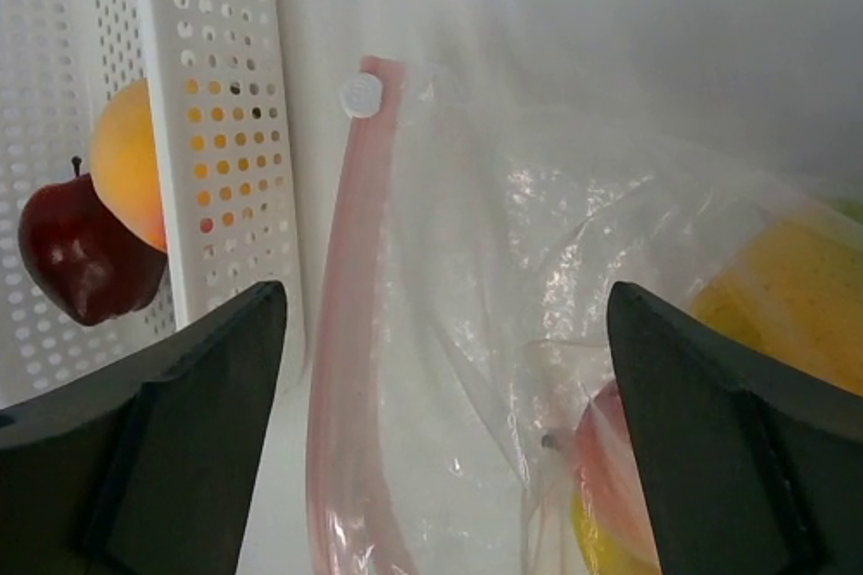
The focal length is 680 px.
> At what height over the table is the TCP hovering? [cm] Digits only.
11.7
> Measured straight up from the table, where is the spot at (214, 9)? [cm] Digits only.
5.2
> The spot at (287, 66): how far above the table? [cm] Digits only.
0.0
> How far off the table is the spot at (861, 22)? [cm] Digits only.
0.0
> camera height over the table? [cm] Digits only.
23.2
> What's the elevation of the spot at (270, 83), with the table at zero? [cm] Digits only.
2.0
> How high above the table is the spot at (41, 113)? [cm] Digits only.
3.6
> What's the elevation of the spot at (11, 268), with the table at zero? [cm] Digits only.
6.5
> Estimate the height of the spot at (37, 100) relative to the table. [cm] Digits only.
3.7
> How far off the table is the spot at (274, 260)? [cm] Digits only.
2.8
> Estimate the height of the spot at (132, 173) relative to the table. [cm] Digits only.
8.1
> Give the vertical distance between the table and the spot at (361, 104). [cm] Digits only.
5.7
